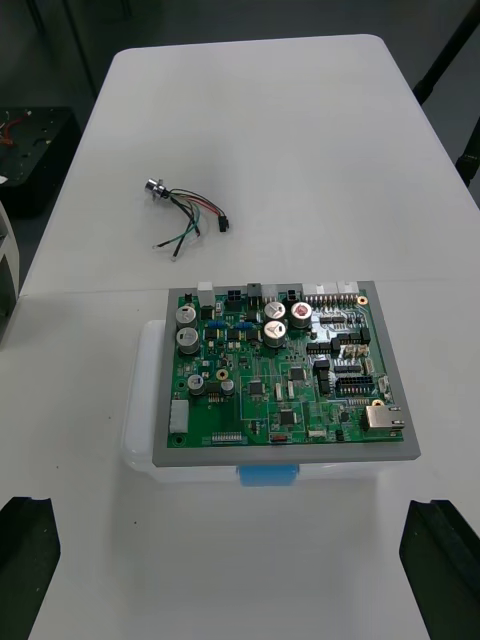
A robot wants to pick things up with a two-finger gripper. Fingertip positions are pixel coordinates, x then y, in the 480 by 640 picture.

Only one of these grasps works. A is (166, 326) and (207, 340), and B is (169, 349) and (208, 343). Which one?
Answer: B

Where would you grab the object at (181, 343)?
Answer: [[165, 352], [211, 338]]

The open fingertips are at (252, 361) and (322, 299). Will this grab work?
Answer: Yes

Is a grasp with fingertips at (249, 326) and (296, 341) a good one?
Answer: Yes

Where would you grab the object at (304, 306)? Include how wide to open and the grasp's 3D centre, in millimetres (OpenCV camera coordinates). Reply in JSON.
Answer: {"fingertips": [[249, 335], [324, 320]], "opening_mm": 65, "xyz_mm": [45, 6, 334]}

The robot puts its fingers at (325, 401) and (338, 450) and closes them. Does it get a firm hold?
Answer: No

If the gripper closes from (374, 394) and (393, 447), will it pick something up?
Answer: Yes

